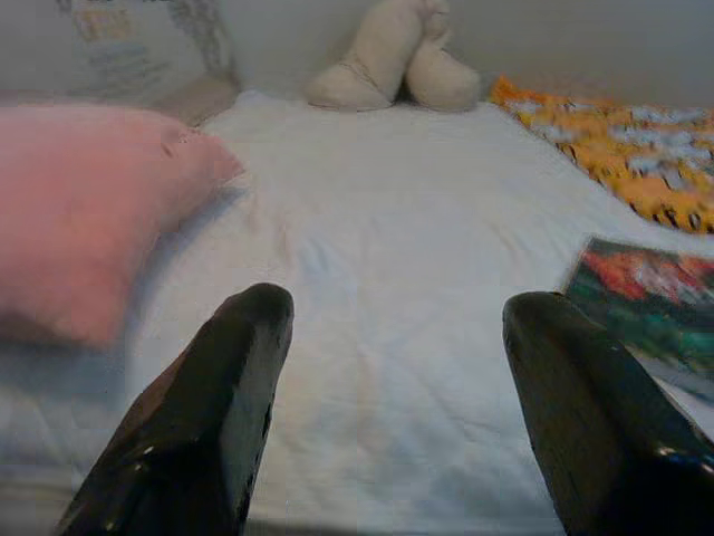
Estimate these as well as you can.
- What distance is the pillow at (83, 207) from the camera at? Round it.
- Around 37 centimeters
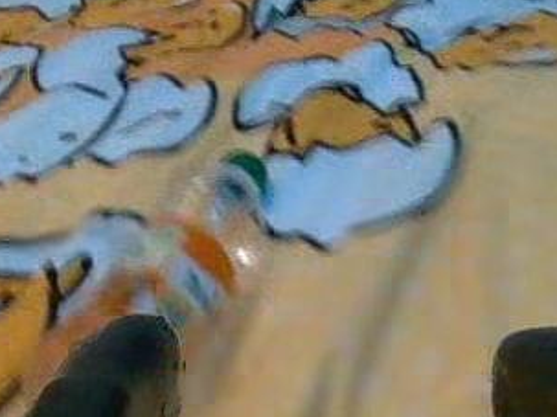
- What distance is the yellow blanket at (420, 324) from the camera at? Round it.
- Around 30 centimeters
